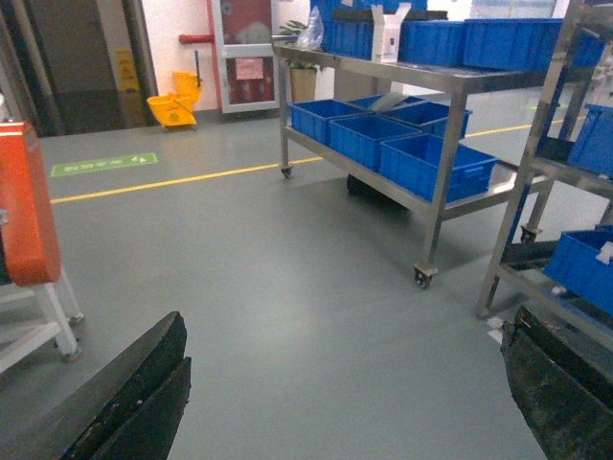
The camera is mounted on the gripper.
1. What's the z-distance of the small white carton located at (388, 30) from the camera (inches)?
68.3 in
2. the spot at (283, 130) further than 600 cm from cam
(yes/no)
No
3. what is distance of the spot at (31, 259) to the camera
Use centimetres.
99.7 cm
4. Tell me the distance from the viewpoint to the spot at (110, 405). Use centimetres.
7.1 cm
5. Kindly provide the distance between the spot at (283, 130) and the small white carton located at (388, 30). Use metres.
1.057 m
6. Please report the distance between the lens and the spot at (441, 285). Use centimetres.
174.7 cm
